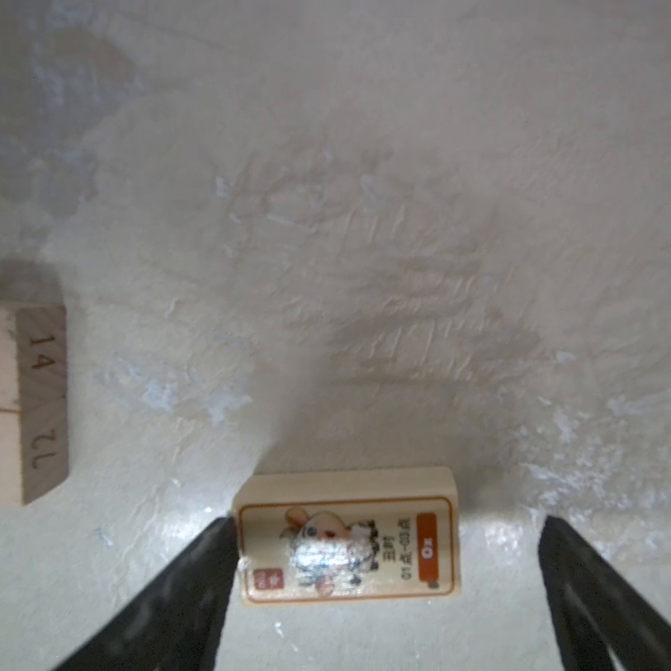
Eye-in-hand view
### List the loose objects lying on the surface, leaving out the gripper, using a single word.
blocks

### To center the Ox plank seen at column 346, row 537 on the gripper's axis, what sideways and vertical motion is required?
10 millimeters to the left, 0 millimeters up

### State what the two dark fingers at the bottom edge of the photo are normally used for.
gripping and picking up objects

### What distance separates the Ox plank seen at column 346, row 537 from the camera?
About 96 millimeters

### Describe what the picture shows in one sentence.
A wooden block with a cartoon ox and the word Ox lies between two dark gripper fingers on a worn, pale surface, with wood marked with the numbers 14 and 72 at the left edge.

